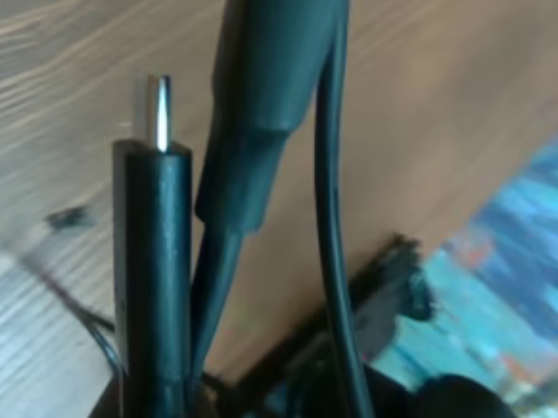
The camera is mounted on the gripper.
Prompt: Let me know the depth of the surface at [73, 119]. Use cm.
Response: Approximately 29.8 centimetres.

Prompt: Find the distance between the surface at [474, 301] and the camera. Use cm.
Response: About 120.6 centimetres from the camera.

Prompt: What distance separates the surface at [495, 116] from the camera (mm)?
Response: I'd estimate 635 millimetres.

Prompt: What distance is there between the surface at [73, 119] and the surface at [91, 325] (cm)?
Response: approx 12.1 centimetres

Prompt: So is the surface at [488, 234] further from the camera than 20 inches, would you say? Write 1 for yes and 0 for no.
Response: 1

